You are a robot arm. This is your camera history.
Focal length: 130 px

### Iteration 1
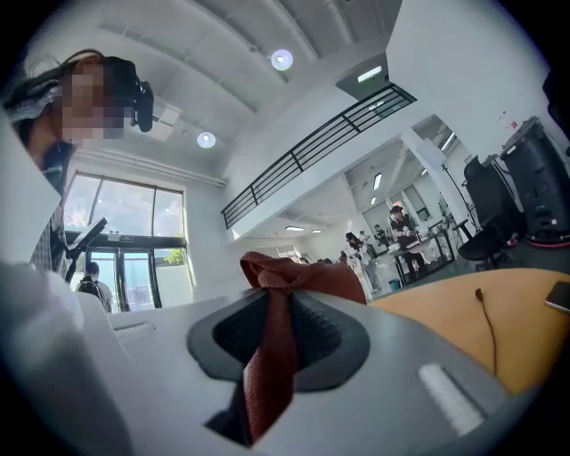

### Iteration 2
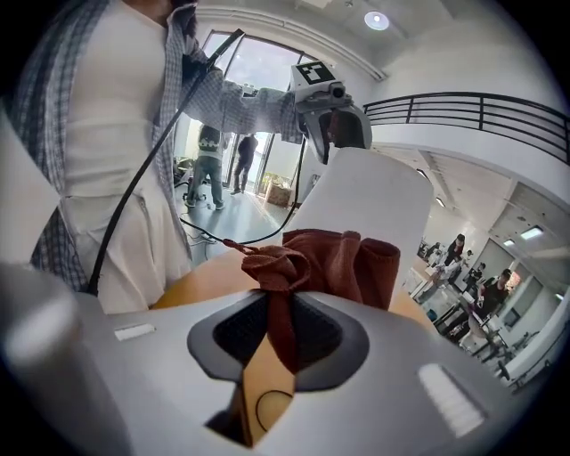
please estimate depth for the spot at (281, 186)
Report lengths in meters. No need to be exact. 3.5
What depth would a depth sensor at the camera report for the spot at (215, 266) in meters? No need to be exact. 0.4
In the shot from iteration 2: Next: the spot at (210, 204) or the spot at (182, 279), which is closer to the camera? spot at (182, 279)
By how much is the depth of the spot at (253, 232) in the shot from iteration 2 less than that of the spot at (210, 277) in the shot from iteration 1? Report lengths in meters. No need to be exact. 1.1
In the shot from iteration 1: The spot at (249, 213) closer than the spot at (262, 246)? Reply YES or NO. YES
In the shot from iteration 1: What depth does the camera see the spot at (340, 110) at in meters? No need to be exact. 2.4
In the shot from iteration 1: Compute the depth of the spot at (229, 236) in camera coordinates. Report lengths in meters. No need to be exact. 3.9
